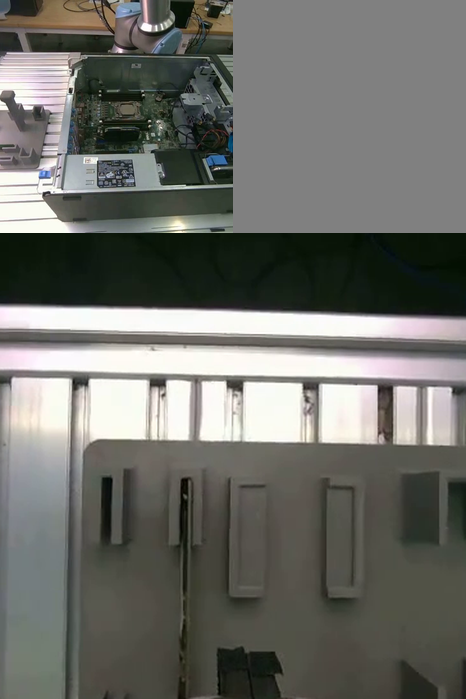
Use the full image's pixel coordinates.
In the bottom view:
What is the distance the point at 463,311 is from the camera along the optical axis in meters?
1.15

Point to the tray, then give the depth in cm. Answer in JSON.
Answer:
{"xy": [291, 635], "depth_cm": 25.2}

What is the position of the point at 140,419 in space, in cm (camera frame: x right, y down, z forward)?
(-4.8, -2.4, 26.0)

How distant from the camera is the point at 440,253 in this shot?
114.8 cm

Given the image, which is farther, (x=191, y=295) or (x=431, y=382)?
(x=191, y=295)

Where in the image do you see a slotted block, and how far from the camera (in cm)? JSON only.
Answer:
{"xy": [185, 510], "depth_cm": 23.3}

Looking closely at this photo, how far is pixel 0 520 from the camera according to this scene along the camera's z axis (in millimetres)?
254

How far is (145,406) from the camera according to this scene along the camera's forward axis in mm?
261

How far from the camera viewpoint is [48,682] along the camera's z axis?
0.25m

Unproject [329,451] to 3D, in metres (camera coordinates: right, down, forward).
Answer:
(0.048, -0.007, 0.258)

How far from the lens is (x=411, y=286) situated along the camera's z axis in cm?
114.0

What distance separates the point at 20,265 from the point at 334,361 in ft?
3.40

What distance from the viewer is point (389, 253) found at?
1138mm

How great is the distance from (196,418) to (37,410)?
8.2 cm

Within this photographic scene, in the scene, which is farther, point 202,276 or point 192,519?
point 202,276

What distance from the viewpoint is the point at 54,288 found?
108.6 cm

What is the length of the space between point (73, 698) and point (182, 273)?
100.8 cm

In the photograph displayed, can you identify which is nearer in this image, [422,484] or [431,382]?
[422,484]

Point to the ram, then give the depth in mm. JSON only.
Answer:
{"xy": [185, 602], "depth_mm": 246}

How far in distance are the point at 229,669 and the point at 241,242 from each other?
1.11 meters
